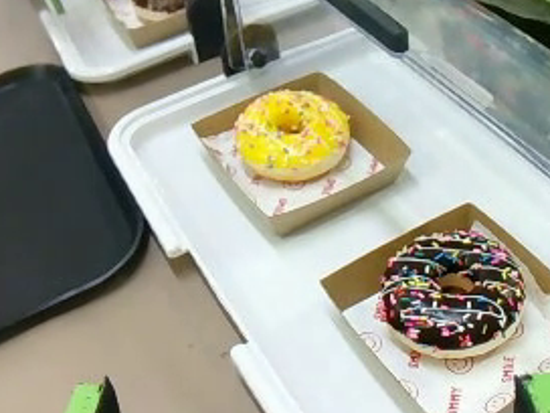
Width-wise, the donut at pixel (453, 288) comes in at 3.6 in.
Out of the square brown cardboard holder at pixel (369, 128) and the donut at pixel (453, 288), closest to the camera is the donut.
